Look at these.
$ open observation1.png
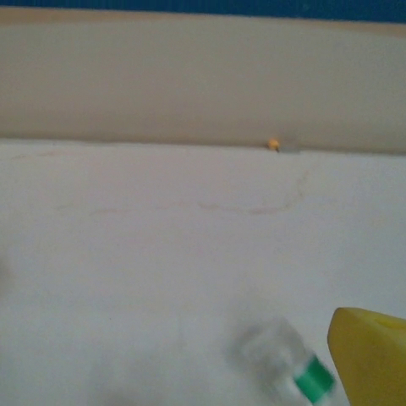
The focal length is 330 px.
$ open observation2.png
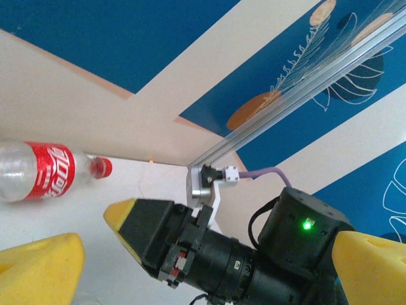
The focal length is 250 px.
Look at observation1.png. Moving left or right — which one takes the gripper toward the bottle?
Right

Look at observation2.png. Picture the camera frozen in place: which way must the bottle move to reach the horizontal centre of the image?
Right

